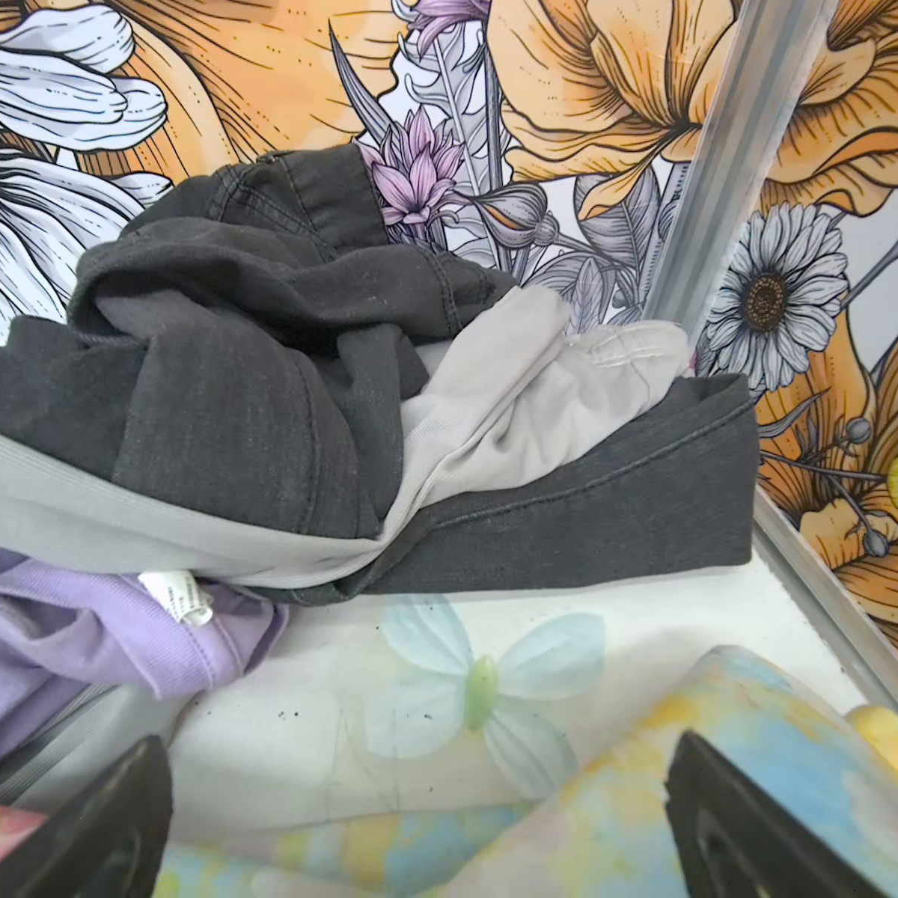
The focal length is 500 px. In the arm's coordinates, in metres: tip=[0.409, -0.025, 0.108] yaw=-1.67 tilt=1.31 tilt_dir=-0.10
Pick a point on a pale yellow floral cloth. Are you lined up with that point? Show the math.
Pale yellow floral cloth: at (804, 777)
Going straight down, the gripper lands at: (407, 885)
Error right in the picture ≈ 0.101 m
Error up in the picture ≈ 0.010 m
Picture right, in the arm's axes = (cos(yaw), sin(yaw)) = (cos(-1.67), sin(-1.67)) = (-0.099, -0.995)
Picture up, in the arm's axes = (-sin(yaw), cos(yaw)) = (0.995, -0.099)
Move = error right × picture right + error up × picture up = 0.101 × (-0.099, -0.995) + 0.010 × (0.995, -0.099) = (0.000, -0.101) m
Target = tip + move = (0.409, -0.025) + (0.000, -0.101) = (0.409, -0.126) m
Distance to move = √(0.000² + (-0.101)²) = 0.101 m
Lined up (within 0.02 m)? 0.101 ≥ 0.02, so no
